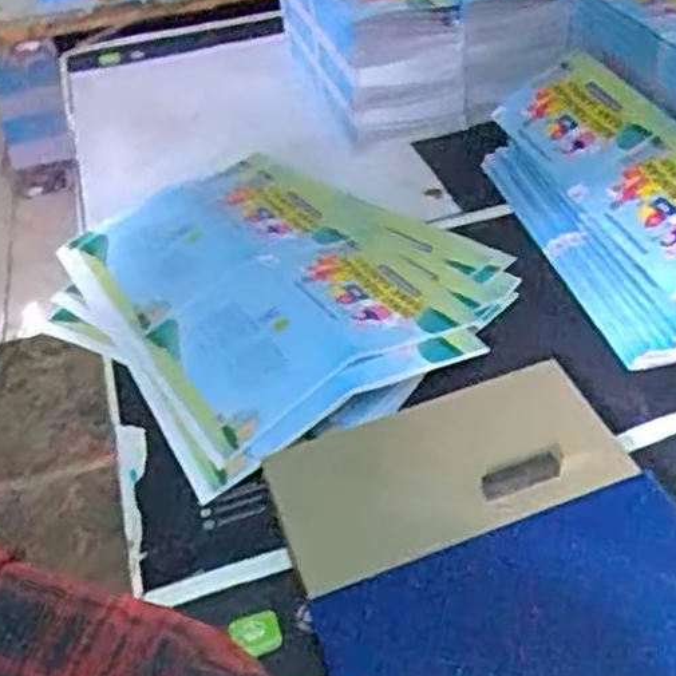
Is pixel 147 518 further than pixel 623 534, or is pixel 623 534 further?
pixel 147 518

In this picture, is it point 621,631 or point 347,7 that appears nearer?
point 621,631

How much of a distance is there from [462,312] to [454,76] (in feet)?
1.153

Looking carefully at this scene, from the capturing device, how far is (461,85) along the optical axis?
0.911 meters

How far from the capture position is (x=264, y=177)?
859 millimetres

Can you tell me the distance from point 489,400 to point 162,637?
11.44 inches

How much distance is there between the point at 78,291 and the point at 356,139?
32.6cm

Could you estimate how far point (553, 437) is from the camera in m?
0.541

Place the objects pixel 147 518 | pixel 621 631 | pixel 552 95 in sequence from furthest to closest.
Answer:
pixel 552 95 > pixel 147 518 > pixel 621 631

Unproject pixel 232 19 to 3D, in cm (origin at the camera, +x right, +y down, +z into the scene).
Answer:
(-14.4, -43.8, 121.7)

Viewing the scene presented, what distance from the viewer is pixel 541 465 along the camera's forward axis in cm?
52.0

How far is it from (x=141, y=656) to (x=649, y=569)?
27.3 cm

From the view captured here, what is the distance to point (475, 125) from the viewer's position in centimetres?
89.8

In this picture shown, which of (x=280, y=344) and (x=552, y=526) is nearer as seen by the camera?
(x=552, y=526)

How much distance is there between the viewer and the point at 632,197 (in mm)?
696

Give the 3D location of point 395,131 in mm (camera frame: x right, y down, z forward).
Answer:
(60, -214, 908)

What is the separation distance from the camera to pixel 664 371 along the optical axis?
1.994 ft

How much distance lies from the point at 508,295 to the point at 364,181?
260 millimetres

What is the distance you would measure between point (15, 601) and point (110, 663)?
4.0 cm

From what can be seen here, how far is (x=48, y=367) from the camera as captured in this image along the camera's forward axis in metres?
2.011

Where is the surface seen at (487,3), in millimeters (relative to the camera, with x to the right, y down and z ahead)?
(154, -345, 890)

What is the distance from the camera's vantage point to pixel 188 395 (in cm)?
62.4

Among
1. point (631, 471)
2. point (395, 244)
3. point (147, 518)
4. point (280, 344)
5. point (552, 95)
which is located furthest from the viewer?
point (552, 95)
